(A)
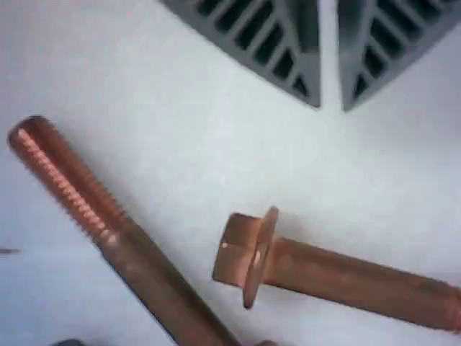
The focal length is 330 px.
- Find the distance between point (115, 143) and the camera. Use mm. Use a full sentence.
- Measured from the camera, point (115, 143) is 147 mm away.
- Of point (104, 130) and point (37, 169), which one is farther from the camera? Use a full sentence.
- Of point (37, 169) and point (104, 130), the one farther from the camera is point (104, 130).
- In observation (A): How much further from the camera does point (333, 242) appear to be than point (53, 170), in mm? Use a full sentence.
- Taking point (53, 170) as the reference, point (333, 242) is farther away by 30 mm.
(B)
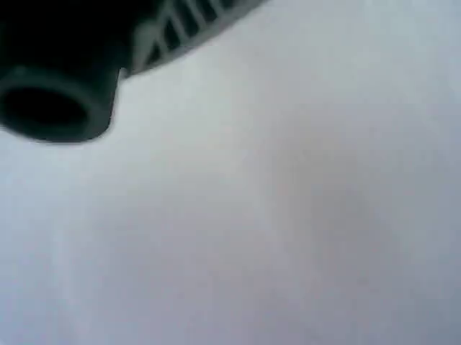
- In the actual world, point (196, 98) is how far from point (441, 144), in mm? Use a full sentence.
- The actual distance between point (196, 98) and point (441, 144) is close to 133 mm.
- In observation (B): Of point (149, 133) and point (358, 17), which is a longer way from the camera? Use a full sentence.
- Of the two, point (149, 133) and point (358, 17), the farther is point (149, 133).
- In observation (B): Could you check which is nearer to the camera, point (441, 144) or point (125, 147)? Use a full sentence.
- Of the two, point (441, 144) and point (125, 147), the one nearest the camera is point (441, 144).
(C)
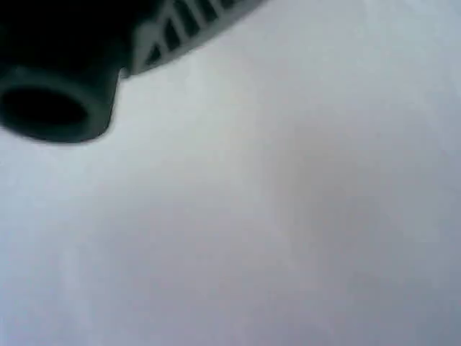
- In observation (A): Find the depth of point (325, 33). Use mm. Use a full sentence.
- The distance between the camera and point (325, 33) comes out to 162 mm.
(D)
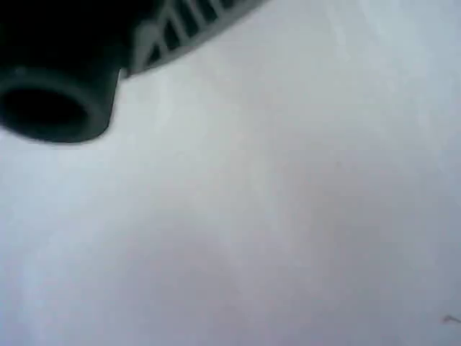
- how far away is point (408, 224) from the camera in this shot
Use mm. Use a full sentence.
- The distance between the lens and point (408, 224) is 203 mm.
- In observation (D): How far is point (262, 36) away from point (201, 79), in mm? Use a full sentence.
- The direct distance between point (262, 36) and point (201, 79) works out to 42 mm.
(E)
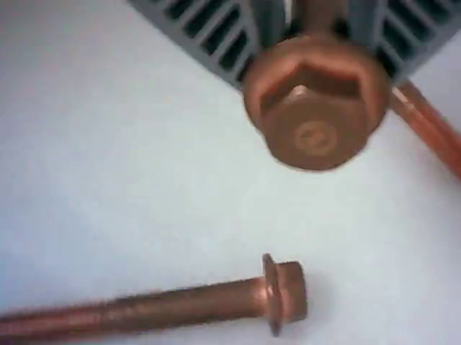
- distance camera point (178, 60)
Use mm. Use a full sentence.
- Looking through the camera, point (178, 60) is about 181 mm away.
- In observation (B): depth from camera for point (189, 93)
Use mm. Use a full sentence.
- The estimated depth of point (189, 93) from the camera is 185 mm.
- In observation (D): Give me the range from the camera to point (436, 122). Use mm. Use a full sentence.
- Looking through the camera, point (436, 122) is about 183 mm away.
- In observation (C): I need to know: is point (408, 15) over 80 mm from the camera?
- yes
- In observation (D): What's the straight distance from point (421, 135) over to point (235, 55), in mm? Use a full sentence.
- From point (421, 135) to point (235, 55) it is 115 mm.
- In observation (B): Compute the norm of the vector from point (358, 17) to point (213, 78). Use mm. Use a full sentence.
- The real-world distance between point (358, 17) and point (213, 78) is approximately 78 mm.
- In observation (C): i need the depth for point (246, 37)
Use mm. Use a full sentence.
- Point (246, 37) is at a depth of 168 mm.
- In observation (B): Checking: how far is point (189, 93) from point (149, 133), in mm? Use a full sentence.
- The vector from point (189, 93) to point (149, 133) has a length of 35 mm.
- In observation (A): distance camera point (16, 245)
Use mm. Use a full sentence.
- The image puts point (16, 245) at a depth of 140 mm.
